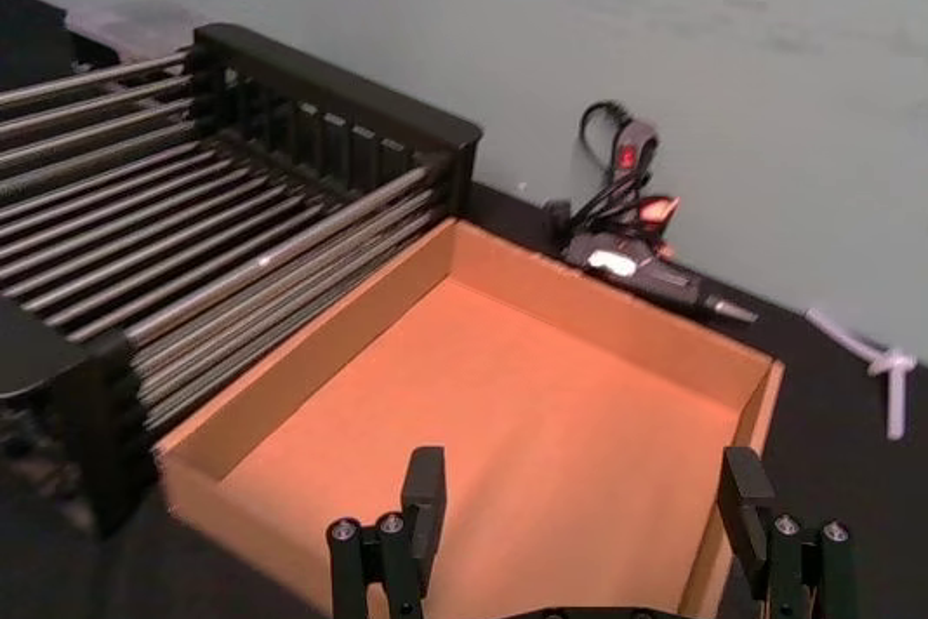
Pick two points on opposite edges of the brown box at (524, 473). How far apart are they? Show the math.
True size: about 20.0 cm
Endpoints: (266, 361), (728, 563)
Size in the image = sqrt((728 - 266)^2 + (563 - 361)^2) = 504 px
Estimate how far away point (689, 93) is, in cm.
42.2
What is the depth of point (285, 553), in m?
0.238
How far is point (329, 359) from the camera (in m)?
0.327
